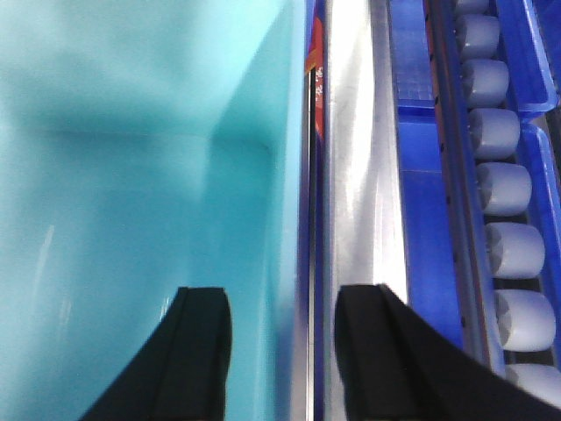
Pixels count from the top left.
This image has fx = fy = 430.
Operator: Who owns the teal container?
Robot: The photo doesn't show who owns it, so I can't tell.
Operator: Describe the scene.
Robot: A pale teal container with nothing visible inside fills the left side, beside a long metal strip. To the right are bright blue surfaces and a row of light grey rollers in a dark rail. Two black gripper fingers reach in from the bottom edge.
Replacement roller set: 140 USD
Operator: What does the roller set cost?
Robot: The roller set costs 140 USD.
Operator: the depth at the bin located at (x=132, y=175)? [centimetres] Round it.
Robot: 22
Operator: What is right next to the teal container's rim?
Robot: A long metal strip
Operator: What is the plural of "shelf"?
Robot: The plural of "shelf" is "shelves".
